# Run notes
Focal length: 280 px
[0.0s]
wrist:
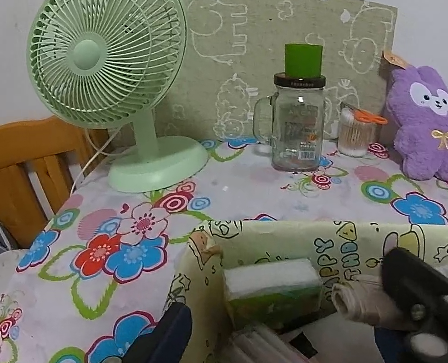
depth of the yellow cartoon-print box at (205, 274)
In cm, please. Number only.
15.3
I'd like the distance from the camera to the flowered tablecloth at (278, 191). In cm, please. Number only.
36.9
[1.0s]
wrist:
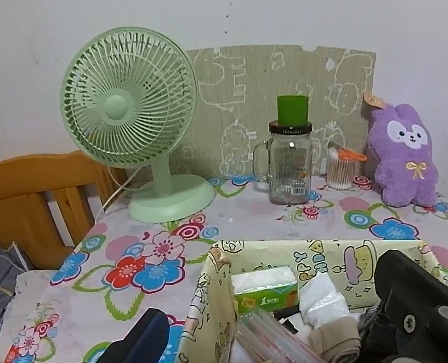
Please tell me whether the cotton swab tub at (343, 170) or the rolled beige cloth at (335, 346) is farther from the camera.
cotton swab tub
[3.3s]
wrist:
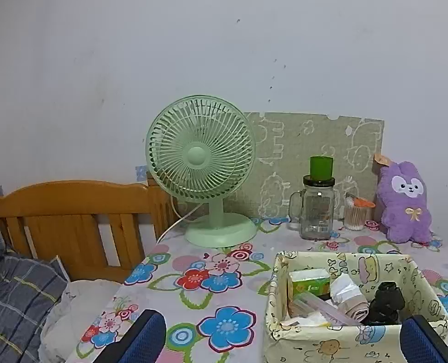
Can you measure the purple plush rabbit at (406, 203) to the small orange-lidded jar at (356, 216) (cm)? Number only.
13.3
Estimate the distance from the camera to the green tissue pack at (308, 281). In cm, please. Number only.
33.2
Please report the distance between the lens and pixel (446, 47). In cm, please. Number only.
54.8
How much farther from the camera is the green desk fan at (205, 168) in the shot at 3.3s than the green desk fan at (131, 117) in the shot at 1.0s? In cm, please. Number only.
16.0
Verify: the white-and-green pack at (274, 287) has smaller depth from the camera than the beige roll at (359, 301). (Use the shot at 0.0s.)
Nope
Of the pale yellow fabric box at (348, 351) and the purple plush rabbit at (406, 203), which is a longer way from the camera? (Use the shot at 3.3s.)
purple plush rabbit
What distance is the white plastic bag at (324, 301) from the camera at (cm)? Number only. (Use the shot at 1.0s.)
19.8
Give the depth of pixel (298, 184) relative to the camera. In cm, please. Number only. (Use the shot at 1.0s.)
46.6
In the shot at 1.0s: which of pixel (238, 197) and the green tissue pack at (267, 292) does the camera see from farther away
pixel (238, 197)
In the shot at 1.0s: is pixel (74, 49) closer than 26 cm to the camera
Nope
